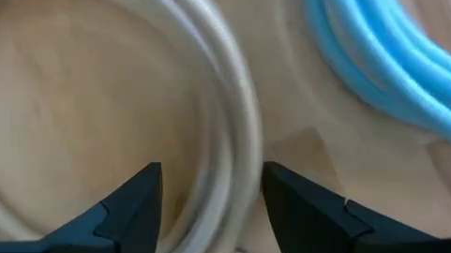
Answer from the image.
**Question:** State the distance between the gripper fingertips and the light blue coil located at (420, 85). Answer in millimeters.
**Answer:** 67

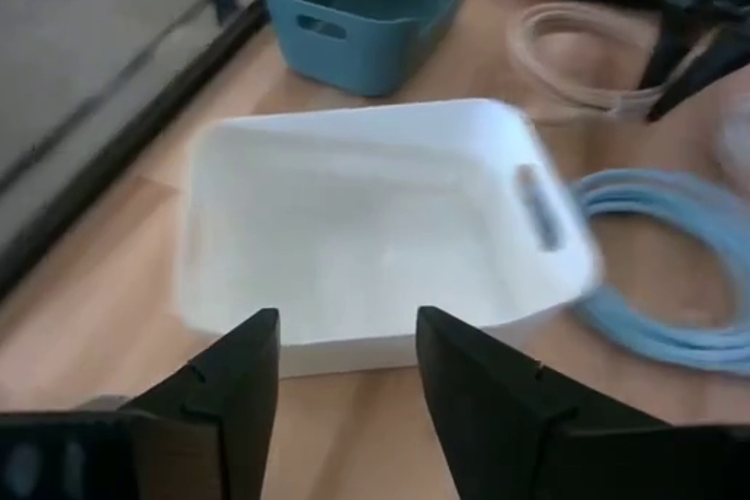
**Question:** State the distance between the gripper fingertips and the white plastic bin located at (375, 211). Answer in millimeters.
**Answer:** 227

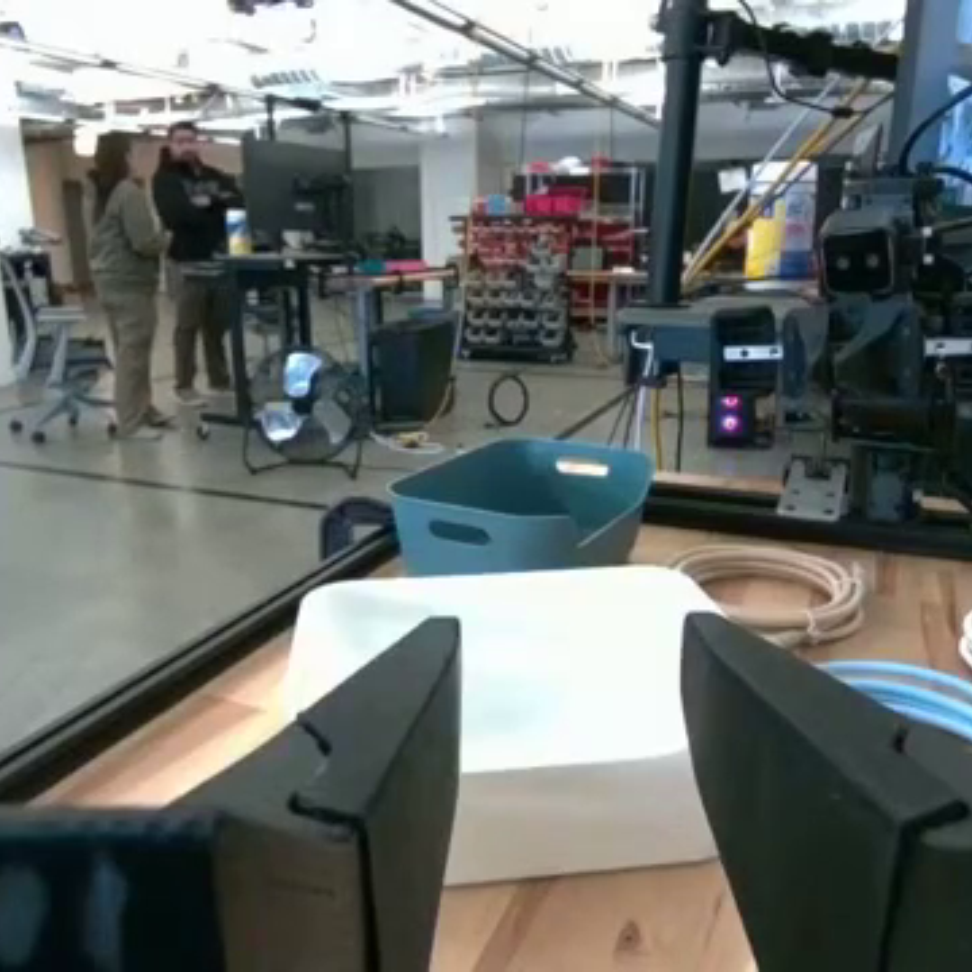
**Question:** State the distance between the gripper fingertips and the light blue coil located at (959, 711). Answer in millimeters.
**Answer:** 399

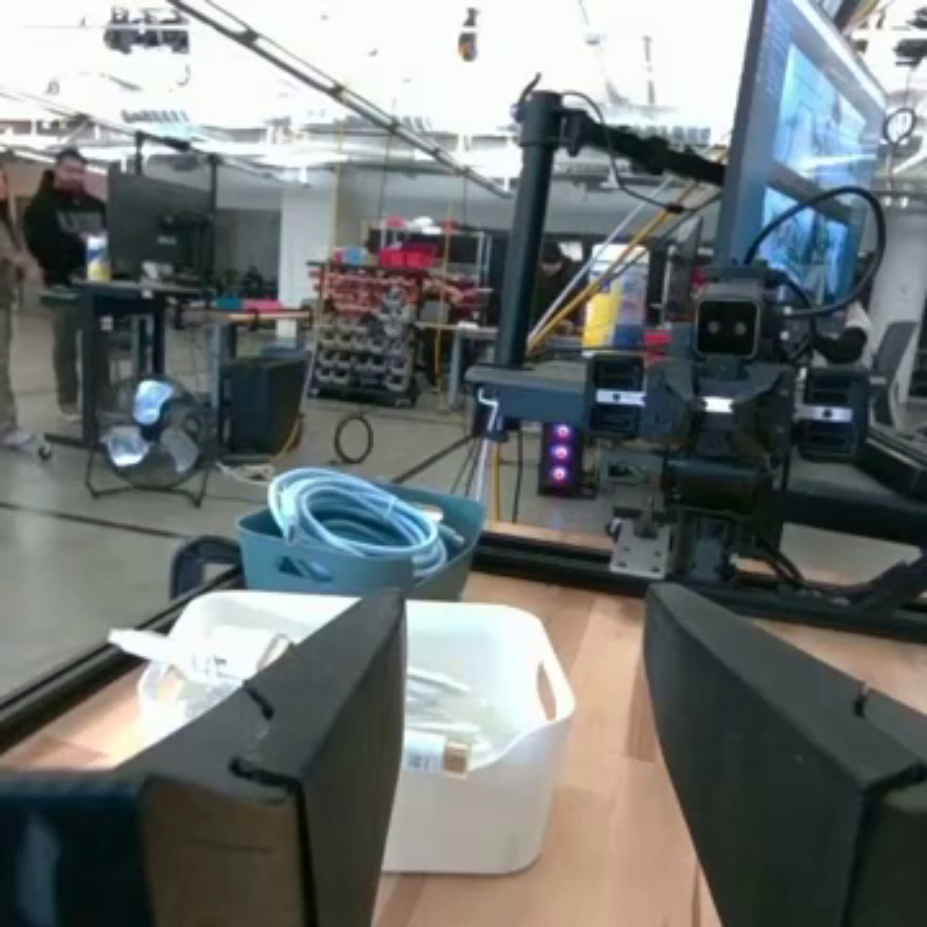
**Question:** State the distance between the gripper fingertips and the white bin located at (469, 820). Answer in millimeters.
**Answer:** 293

